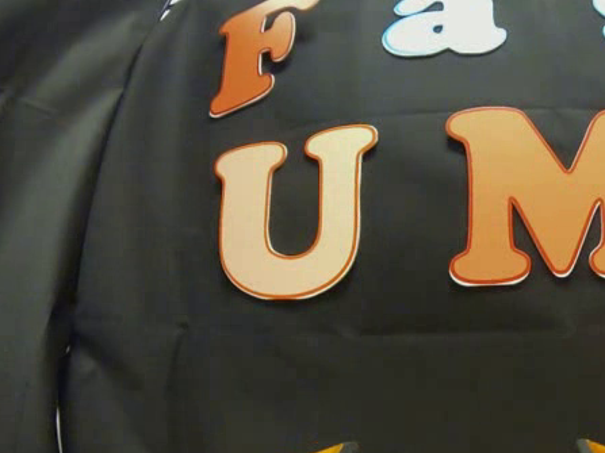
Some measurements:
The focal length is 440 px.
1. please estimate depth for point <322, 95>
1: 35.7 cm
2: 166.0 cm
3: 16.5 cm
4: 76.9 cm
4
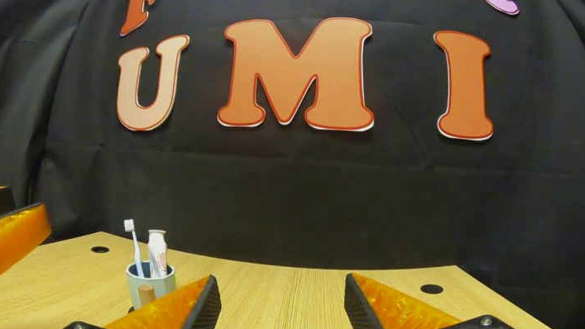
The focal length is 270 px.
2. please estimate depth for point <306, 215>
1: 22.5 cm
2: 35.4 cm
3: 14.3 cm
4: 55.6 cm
4
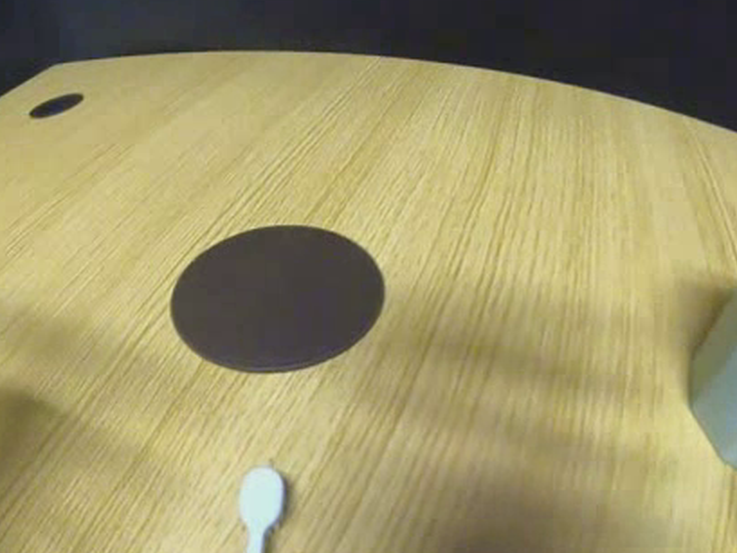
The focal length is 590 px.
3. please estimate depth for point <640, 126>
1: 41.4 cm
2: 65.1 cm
1
